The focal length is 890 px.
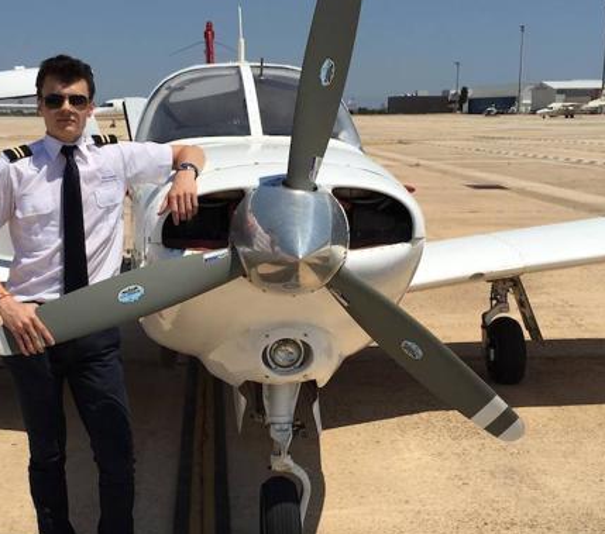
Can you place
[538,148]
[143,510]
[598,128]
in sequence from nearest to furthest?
[143,510] → [538,148] → [598,128]

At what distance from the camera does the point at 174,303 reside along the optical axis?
3327mm

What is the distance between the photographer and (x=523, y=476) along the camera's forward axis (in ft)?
16.2

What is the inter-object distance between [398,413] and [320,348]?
2237mm

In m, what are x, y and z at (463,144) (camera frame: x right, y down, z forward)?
(7.65, -5.85, 42.86)

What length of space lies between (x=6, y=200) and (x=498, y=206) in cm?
1458

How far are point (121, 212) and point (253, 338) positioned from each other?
2.56 feet

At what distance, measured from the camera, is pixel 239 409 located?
4.55 m

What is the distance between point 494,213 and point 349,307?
1296cm

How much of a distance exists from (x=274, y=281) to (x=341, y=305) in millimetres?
409

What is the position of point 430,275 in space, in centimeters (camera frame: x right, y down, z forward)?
(83, 6, 583)

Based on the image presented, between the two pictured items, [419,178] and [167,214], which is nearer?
[167,214]

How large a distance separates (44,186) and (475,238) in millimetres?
3852

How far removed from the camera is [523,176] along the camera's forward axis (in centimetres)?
2378

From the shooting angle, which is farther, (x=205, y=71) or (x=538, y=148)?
(x=538, y=148)

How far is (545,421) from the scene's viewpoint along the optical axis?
19.1 ft

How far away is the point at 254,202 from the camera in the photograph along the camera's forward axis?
322 centimetres

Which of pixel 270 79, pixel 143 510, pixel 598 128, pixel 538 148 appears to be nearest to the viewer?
pixel 143 510

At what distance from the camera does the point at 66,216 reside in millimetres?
3404

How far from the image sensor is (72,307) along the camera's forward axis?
10.5 ft

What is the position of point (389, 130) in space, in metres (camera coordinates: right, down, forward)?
(6.31, -9.90, 64.79)

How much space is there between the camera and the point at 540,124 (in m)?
72.3

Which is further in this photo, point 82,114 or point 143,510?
point 143,510
